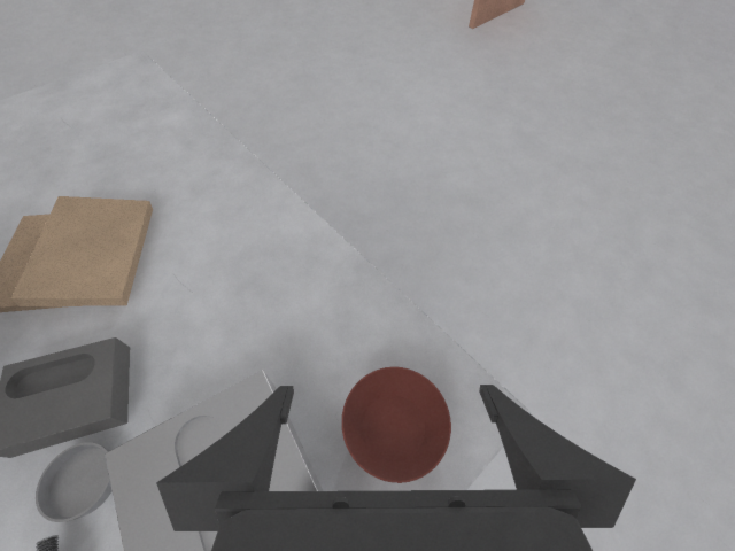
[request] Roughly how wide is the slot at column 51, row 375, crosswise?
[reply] around 0.024 m
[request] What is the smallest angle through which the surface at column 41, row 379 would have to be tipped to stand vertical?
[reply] around 90 degrees
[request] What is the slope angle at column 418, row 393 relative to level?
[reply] around 60 degrees
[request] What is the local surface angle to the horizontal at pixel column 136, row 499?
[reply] around 0 degrees
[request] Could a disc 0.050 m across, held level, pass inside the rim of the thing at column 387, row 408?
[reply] yes
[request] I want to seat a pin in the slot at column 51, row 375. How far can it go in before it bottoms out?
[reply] around 0.010 m
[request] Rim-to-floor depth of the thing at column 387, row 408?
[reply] around 0.026 m
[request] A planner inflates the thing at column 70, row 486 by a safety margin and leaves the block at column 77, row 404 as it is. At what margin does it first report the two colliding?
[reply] around 0.009 m
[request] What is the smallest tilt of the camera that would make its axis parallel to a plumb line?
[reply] around 32 degrees
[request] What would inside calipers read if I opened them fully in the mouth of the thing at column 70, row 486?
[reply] around 0.047 m
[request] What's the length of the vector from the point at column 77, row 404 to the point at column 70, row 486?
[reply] around 0.057 m
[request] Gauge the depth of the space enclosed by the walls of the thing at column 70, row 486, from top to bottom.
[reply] around 0.009 m
